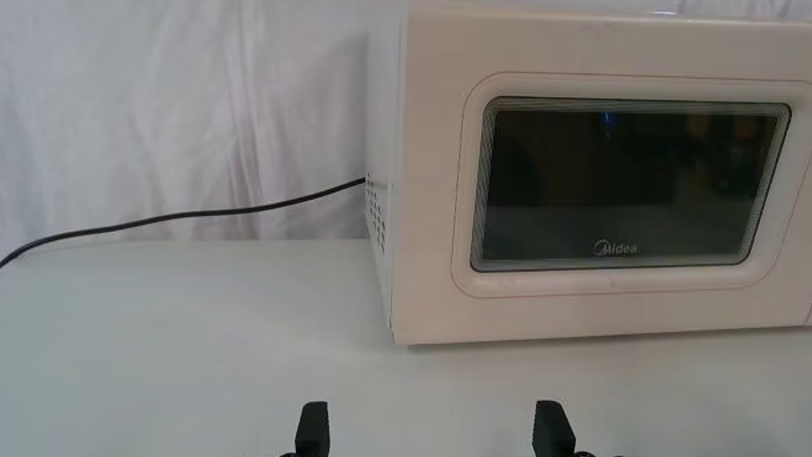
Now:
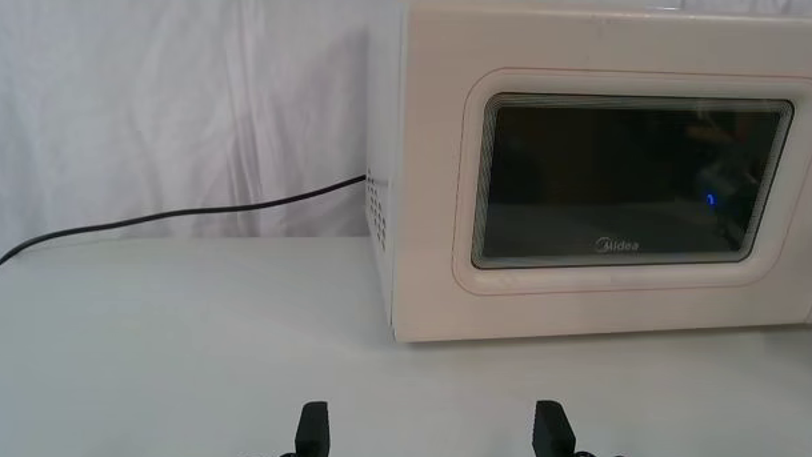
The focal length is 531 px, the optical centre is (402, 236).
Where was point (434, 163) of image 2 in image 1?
[433, 166]
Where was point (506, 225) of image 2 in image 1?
[505, 228]
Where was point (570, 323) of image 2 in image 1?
[568, 325]
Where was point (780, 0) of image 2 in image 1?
[778, 4]
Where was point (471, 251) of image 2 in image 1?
[470, 253]
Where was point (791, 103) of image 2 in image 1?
[788, 106]
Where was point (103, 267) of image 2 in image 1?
[103, 269]
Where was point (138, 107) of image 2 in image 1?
[138, 110]
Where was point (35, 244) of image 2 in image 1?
[36, 247]
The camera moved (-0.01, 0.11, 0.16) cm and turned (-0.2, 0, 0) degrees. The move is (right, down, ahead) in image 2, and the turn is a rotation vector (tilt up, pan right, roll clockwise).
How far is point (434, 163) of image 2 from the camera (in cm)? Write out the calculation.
Match in image 1: (433, 166)
Lens distortion: small
Without the rotation = (433, 166) rotated by (0.2, 0, 0) degrees = (433, 164)
Shift in x = 433 - 434 = -1 px, too small to triangulate
Depth by eye ≈ 34.4 cm
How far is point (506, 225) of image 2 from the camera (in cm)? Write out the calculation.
Match in image 1: (505, 228)
Lens distortion: small
Without the rotation = (505, 228) rotated by (0.2, 0, 0) degrees = (505, 226)
Shift in x = 505 - 506 = -1 px, too small to triangulate
Depth by eye ≈ 37.8 cm
